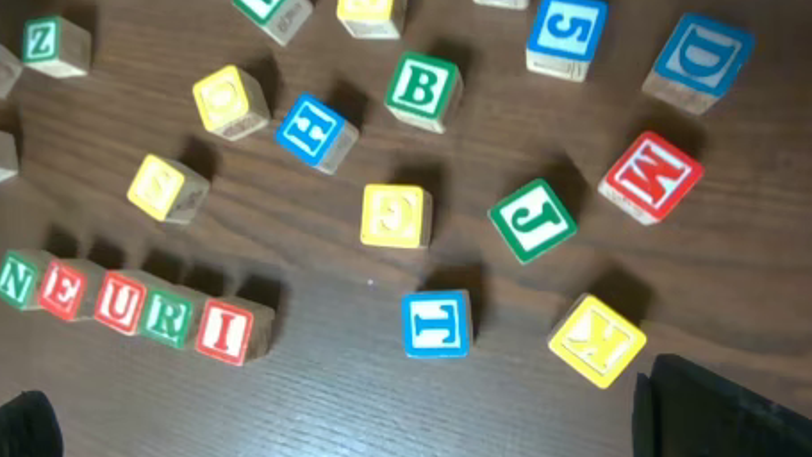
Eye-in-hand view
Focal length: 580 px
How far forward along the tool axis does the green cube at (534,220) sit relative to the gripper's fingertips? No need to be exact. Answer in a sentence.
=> Along the tool axis, the green cube at (534,220) sits beyond the tool tip by 17 cm.
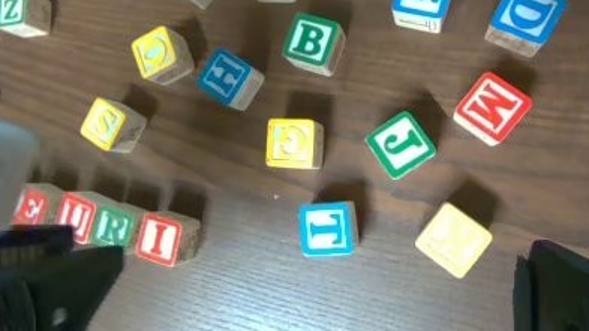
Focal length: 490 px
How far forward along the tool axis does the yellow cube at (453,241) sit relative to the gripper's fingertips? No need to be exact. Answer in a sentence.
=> Along the tool axis, the yellow cube at (453,241) sits beyond the tool tip by 14 cm.
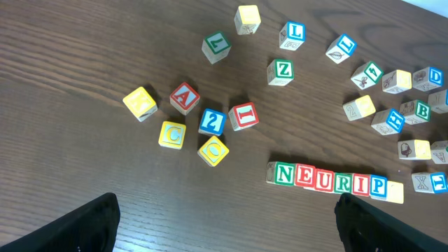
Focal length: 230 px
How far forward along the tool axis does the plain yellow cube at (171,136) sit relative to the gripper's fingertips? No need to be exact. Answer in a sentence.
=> Along the tool axis, the plain yellow cube at (171,136) sits beyond the tool tip by 18 cm.
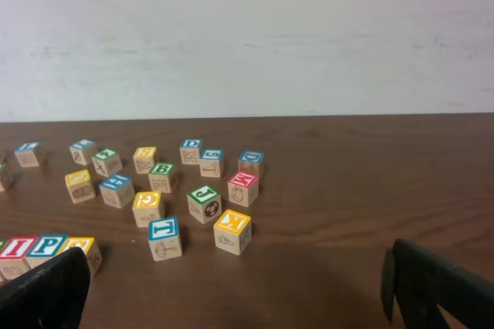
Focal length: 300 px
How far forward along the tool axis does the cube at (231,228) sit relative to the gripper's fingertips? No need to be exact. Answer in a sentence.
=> Along the tool axis, the cube at (231,228) sits beyond the tool tip by 17 cm.
